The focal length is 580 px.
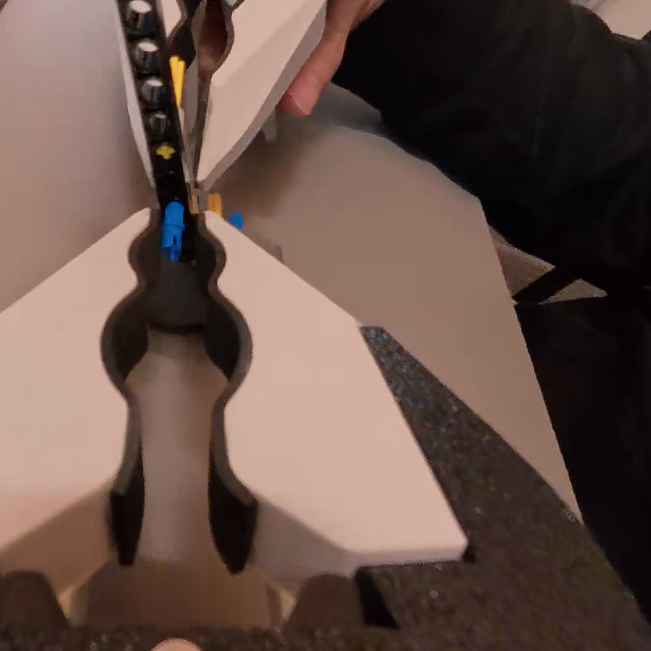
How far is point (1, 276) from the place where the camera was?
0.167m

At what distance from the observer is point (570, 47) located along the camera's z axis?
0.310 meters

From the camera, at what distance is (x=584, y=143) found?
332mm

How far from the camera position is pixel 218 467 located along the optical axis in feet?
0.244

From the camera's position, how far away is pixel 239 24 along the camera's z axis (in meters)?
0.155

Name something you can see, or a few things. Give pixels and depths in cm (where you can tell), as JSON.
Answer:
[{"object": "blue pin", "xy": [172, 236]}, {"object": "grey table", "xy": [11, 154], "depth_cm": 19.1}]

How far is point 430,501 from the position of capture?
7.7 centimetres
